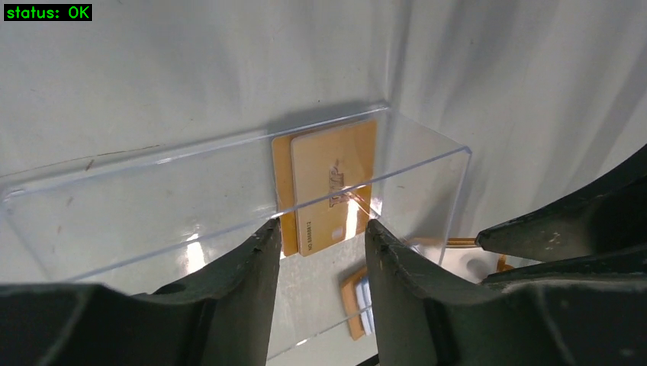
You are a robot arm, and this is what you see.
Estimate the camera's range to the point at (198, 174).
16.3 cm
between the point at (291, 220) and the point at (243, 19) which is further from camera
The point at (291, 220)
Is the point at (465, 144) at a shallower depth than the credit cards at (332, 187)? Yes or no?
No
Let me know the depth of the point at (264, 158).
17.7 cm
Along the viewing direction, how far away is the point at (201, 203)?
17.1 cm
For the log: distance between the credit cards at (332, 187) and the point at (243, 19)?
11.0 cm
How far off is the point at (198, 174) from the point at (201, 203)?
1.7 cm
